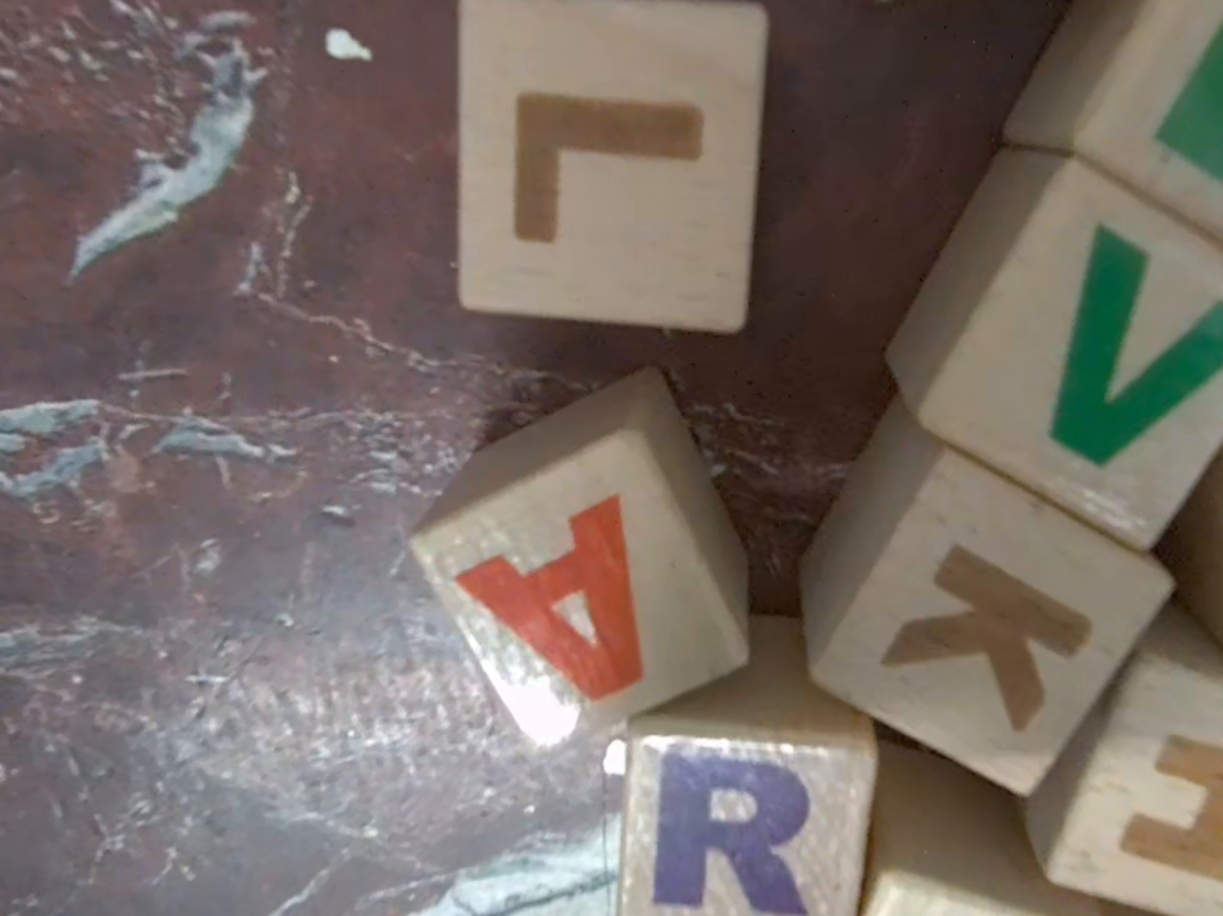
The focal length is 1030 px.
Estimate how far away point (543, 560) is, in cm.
11.5
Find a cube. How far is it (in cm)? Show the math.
Pixel: (604, 89)
Edge pixels: (459, 146), (757, 169)
Span in pixels = √((757 − 459)² + (169 − 146)²) = 299 px
Physical span ≈ 3.0 cm
Depth = focal length × physical span / span in pixels = 1030 × 3.0 / 299 = 10.3 cm
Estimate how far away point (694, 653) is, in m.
0.119
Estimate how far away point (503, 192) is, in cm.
10.4
